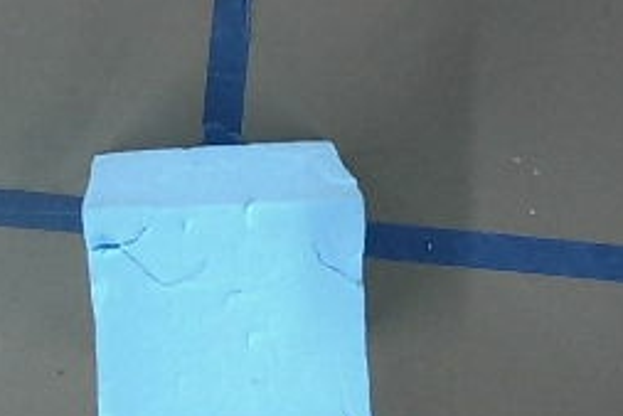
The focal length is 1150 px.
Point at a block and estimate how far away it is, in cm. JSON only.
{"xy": [222, 249], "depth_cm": 23.8}
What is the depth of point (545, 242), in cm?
29.9
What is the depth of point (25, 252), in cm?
30.0
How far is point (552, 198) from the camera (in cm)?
29.6
